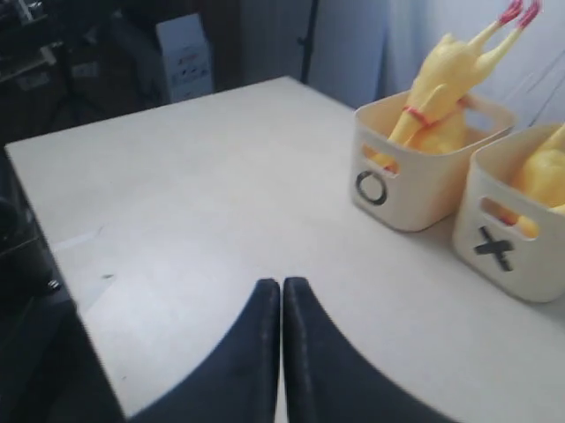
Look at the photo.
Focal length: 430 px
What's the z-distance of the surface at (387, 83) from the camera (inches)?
Approx. 51.4 in
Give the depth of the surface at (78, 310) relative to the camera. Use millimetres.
Approx. 540 mm
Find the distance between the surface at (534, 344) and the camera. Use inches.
Approx. 20.3 in
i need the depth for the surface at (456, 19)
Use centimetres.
Approx. 97.6 cm
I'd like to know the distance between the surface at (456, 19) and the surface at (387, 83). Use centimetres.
Approx. 34.2 cm
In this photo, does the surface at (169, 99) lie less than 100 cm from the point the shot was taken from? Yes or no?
No
